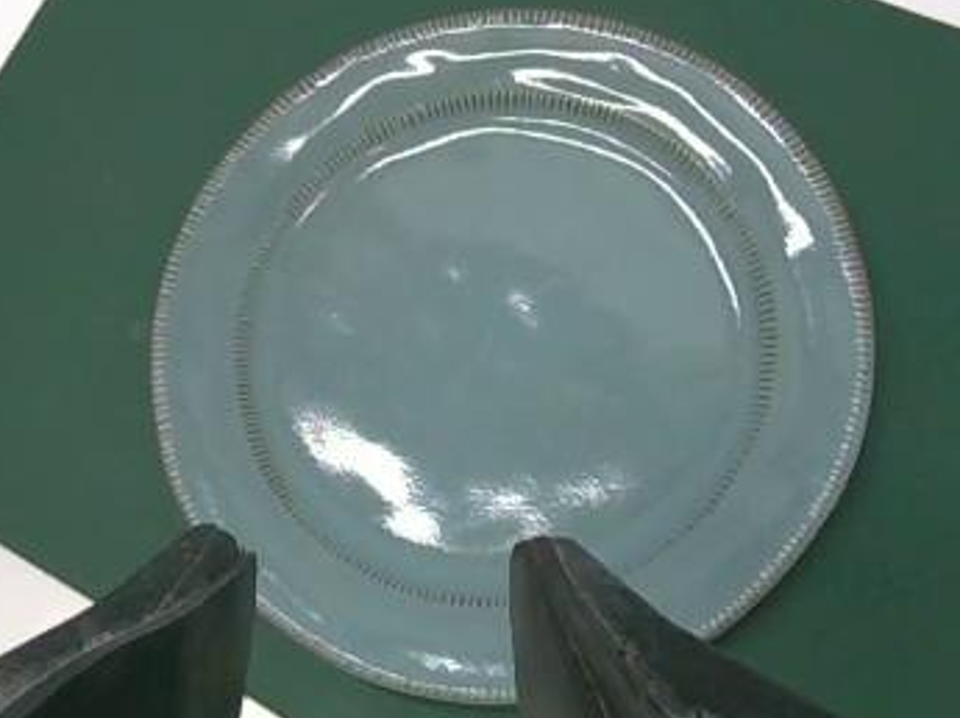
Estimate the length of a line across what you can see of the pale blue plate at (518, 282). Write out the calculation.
True span ≈ 22.1 cm
Opposite edges: (165, 461), (849, 236)
Apparent span = √((849 - 165)² + (461 - 236)²) = 720 px
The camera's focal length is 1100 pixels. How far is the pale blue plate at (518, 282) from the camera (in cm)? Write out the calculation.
Distance = focal length · true span / apparent span = 1100 · 22.1 / 720 = 33.8 cm
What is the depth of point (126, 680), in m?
0.090
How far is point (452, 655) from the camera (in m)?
0.319
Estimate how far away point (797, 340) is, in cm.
32.6
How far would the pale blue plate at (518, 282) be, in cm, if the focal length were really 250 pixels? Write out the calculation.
Distance = focal length · true span / apparent span = 250 · 22.1 / 720 = 7.7 cm
